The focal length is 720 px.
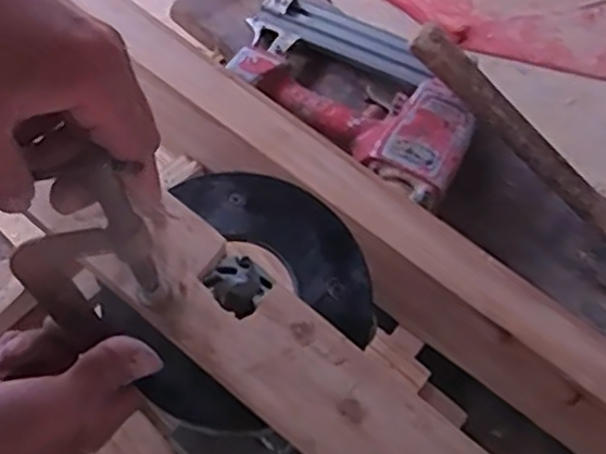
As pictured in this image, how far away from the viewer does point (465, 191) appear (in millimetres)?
733

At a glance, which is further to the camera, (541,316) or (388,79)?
(388,79)

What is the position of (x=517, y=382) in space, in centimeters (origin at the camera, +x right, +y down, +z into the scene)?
(16.2, 11.8, 57.7)

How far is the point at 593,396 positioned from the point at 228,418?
0.295m

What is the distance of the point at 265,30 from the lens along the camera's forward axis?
0.763 m

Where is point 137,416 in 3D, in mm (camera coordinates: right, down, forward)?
(-117, 133, 505)

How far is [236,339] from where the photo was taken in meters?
0.385

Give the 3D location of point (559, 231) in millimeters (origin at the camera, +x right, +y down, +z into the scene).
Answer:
(243, 3, 716)

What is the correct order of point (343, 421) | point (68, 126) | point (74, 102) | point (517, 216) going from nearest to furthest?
point (74, 102), point (68, 126), point (343, 421), point (517, 216)

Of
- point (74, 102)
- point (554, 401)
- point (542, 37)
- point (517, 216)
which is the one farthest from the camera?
point (542, 37)

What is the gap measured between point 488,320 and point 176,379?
26.3cm

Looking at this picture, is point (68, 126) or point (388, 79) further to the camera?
point (388, 79)

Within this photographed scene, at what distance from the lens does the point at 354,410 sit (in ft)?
1.244

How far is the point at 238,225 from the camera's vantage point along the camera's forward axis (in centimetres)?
43.5

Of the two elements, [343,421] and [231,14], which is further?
[231,14]

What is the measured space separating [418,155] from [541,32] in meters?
1.321

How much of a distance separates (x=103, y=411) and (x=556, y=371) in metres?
0.336

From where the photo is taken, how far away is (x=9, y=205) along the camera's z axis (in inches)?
11.38

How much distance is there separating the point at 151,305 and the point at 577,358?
0.341 m

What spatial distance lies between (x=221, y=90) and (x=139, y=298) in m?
0.252

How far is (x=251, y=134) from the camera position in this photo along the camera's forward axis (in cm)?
56.9

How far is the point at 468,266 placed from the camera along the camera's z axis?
0.575 metres

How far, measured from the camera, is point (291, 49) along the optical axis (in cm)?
77.3
